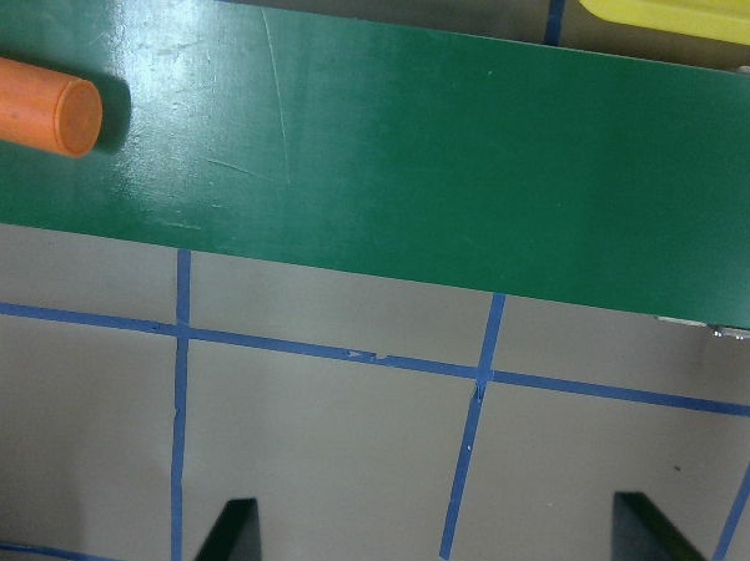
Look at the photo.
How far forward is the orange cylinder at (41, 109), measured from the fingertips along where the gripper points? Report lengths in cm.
Approximately 17.8 cm.
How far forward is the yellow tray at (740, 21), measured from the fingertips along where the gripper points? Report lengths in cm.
Approximately 21.9 cm.
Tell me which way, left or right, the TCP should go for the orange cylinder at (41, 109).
Left, I think.
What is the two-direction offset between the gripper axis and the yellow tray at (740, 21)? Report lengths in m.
The gripper should go 0.204 m right and 0.206 m up.
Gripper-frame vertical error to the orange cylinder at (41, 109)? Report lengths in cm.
The gripper should go 14.5 cm up.
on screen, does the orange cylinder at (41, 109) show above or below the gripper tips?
In the 2D image, the orange cylinder at (41, 109) is above the gripper tips.
